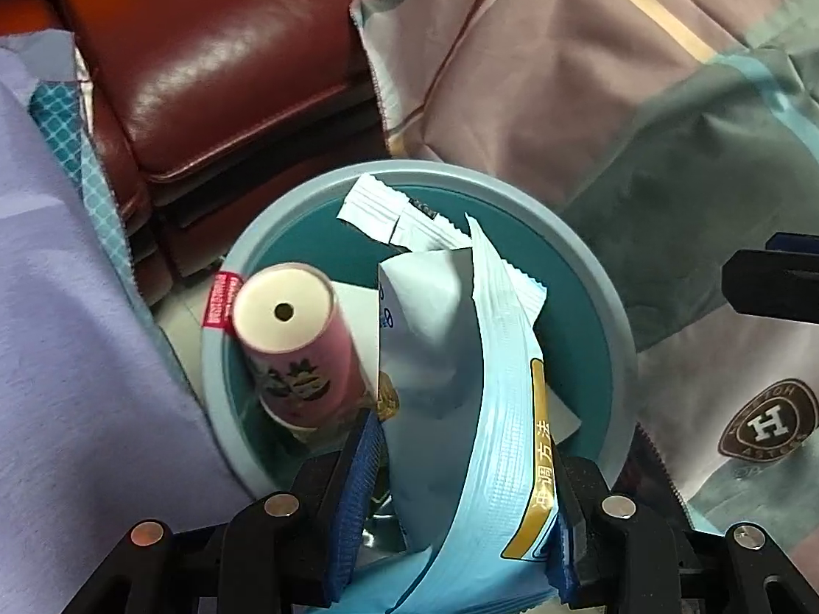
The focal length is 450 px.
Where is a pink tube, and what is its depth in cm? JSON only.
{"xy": [300, 347], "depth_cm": 20.4}
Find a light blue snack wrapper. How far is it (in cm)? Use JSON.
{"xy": [496, 421], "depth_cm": 8.2}
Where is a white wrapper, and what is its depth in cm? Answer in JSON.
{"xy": [385, 211], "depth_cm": 11.8}
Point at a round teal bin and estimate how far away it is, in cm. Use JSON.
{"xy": [595, 303], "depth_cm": 26.8}
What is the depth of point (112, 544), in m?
0.09
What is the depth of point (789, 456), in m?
0.26
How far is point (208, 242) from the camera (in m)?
0.47
